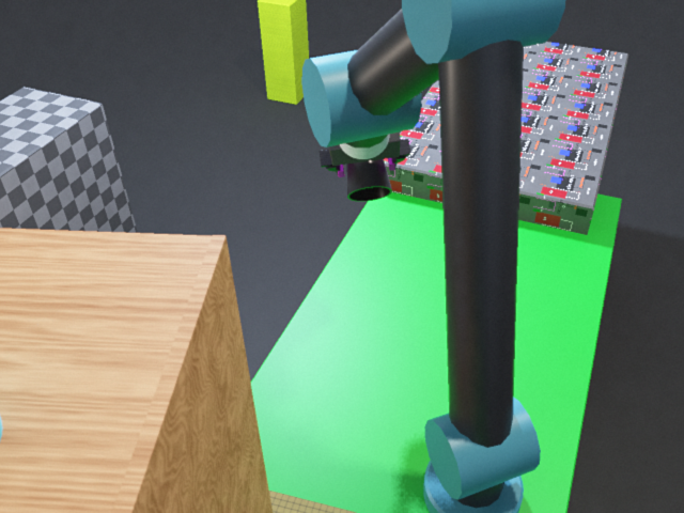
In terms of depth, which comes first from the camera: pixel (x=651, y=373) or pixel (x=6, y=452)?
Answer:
Checking pixel (x=651, y=373) against pixel (x=6, y=452), the one with less depth is pixel (x=6, y=452).
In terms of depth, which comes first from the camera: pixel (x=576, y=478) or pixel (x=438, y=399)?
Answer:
Checking pixel (x=576, y=478) against pixel (x=438, y=399), the one with less depth is pixel (x=438, y=399).
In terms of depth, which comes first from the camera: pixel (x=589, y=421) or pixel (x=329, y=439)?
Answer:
Checking pixel (x=589, y=421) against pixel (x=329, y=439), the one with less depth is pixel (x=329, y=439).
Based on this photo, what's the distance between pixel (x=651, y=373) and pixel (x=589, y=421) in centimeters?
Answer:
Taking depth into account, pixel (x=651, y=373) and pixel (x=589, y=421) are 27cm apart.
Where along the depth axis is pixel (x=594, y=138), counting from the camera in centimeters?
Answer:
In this image, the depth of pixel (x=594, y=138) is roughly 154cm.
